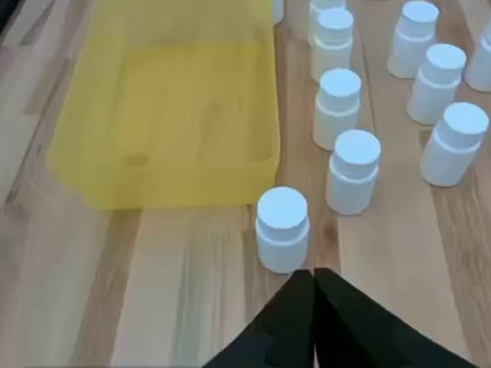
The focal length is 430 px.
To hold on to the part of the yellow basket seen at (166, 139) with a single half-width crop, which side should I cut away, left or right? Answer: Right.
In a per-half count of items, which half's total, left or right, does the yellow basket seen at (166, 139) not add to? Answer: Right.
